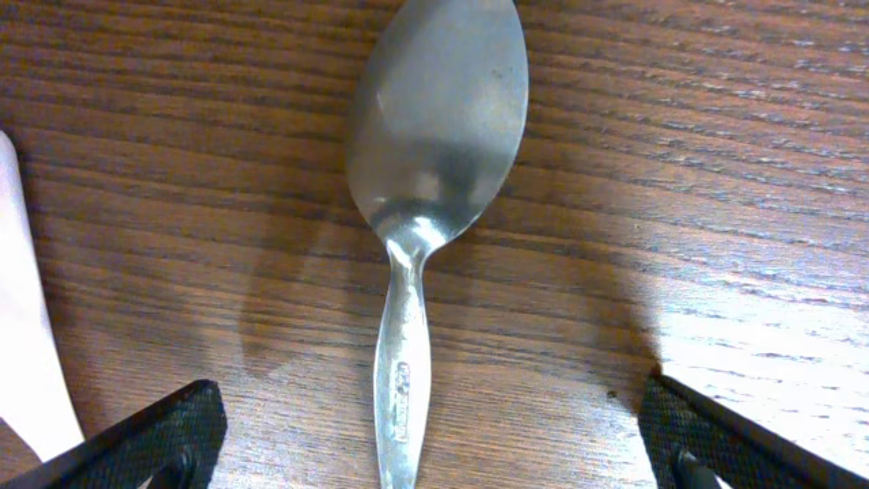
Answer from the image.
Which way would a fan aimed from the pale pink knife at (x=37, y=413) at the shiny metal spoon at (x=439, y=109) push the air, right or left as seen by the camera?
right
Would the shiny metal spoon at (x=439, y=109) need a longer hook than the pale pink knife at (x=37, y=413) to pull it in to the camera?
no
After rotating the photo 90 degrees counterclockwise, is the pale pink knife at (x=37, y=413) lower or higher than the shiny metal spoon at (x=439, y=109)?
lower
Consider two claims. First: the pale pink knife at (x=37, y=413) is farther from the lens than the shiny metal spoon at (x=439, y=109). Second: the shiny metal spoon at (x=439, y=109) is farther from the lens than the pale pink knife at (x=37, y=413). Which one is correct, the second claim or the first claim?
the first claim
